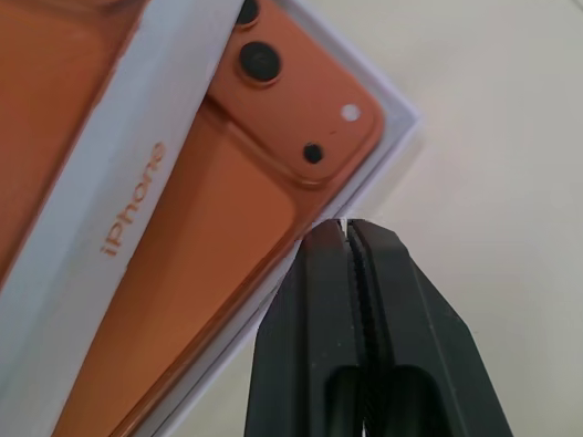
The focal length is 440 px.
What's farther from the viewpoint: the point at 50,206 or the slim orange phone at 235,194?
The slim orange phone at 235,194
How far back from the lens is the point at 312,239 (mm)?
81 mm
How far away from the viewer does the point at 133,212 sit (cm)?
9.4 cm
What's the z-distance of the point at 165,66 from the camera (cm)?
9.1 cm
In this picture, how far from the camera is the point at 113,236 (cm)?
9.3 cm
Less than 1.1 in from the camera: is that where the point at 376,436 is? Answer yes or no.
No
